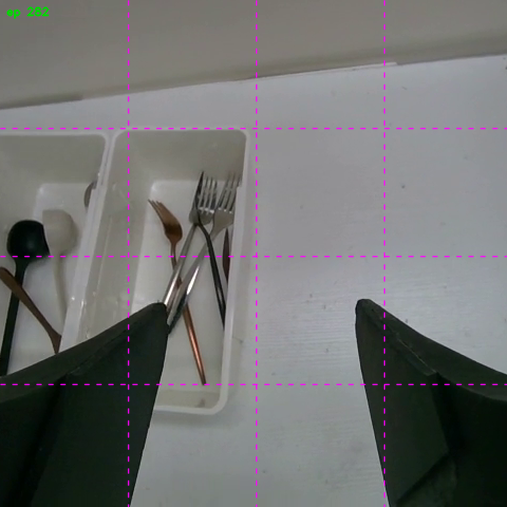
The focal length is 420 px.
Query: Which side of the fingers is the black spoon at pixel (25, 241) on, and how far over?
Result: 26.5 centimetres to the left
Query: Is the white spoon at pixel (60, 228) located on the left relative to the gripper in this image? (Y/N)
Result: Y
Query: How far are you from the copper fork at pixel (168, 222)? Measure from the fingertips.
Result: 34.9 centimetres
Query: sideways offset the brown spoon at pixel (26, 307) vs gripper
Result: 26.9 centimetres to the left
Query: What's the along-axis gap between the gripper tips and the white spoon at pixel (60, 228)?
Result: 23.4 centimetres
